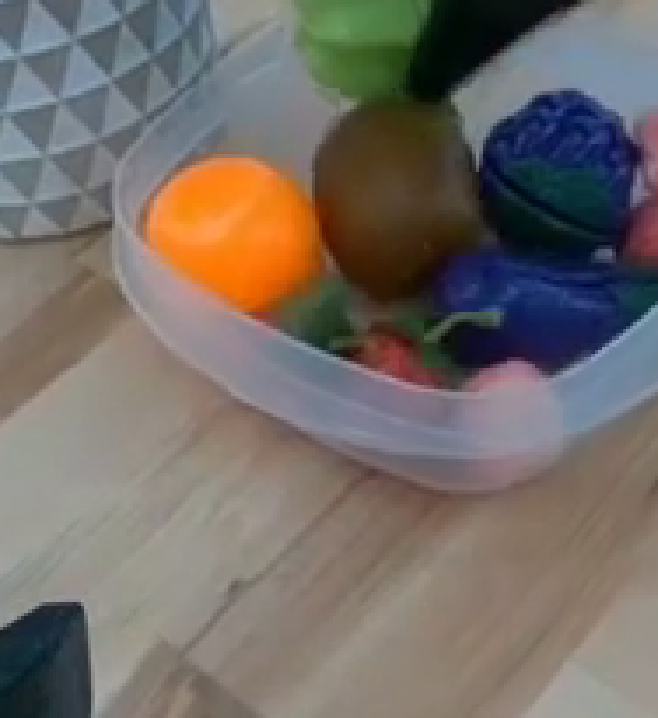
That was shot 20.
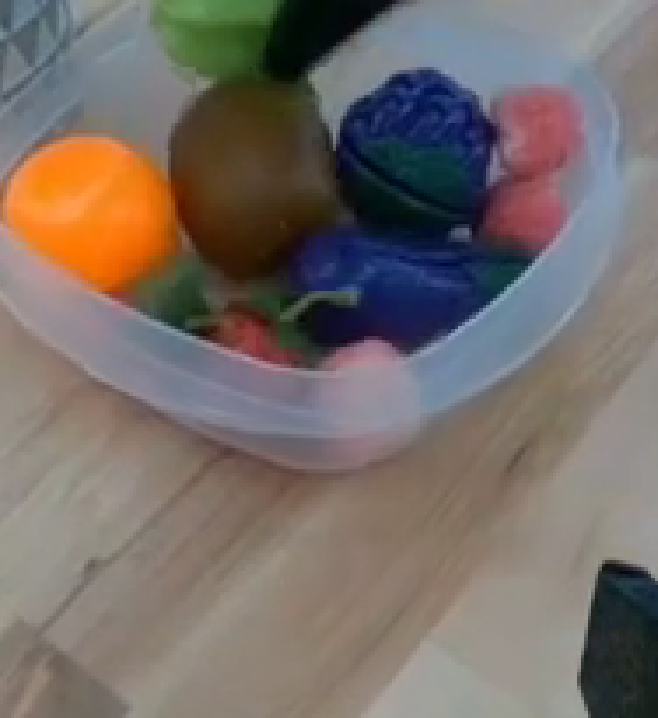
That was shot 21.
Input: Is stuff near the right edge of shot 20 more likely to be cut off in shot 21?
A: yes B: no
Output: B
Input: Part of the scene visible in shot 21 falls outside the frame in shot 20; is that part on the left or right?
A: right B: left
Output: A
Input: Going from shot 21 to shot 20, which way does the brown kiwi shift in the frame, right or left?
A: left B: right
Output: B
